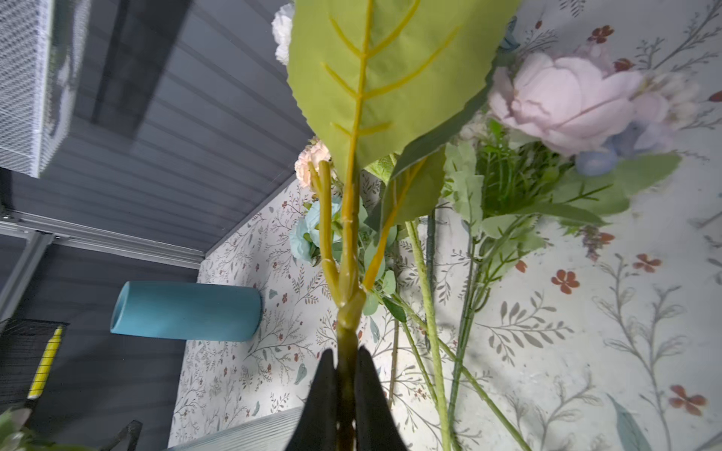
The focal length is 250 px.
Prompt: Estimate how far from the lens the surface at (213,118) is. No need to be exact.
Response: About 47 cm.

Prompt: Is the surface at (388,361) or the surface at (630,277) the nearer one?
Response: The surface at (630,277).

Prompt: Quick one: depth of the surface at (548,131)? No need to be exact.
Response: About 13 cm.

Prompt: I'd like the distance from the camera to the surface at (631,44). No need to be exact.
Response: About 21 cm.

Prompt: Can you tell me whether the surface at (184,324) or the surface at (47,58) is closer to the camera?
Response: The surface at (47,58).

